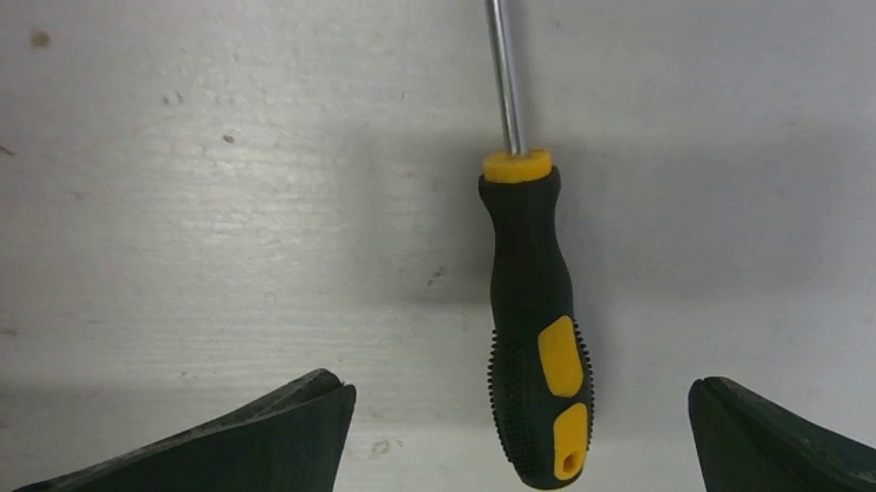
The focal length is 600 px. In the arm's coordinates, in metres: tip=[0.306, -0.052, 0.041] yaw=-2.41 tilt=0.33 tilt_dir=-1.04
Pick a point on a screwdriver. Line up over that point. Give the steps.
Screwdriver: at (538, 370)
Going straight down, the gripper lands at: (513, 355)
Offset right in the image: about 0.007 m
Offset up in the image: about -0.003 m
Image right, in the arm's axes = (cos(yaw), sin(yaw)) = (cos(-2.41), sin(-2.41)) = (-0.744, -0.668)
Image up, in the arm's axes = (-sin(yaw), cos(yaw)) = (0.668, -0.744)
Move = offset right * image right + offset up * image up = 0.007 * (-0.744, -0.668) + (-0.003) * (0.668, -0.744) = (-0.007, -0.002) m
New position = tip + move = (0.306, -0.052) + (-0.007, -0.002) = (0.299, -0.054) m
Distance to move = sqrt((-0.007)^2 + (-0.002)^2) = 0.007 m
Lined up already (within 0.02 m)? 0.007 < 0.02, so yes
